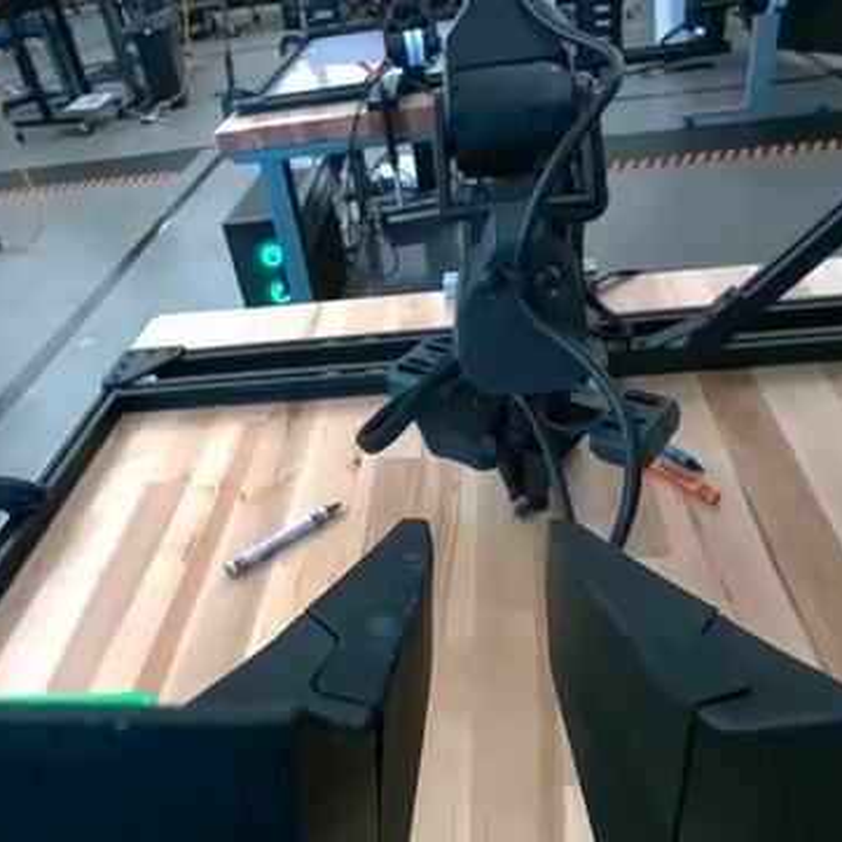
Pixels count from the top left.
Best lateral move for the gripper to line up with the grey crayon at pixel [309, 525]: left.
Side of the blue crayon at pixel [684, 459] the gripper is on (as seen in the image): left
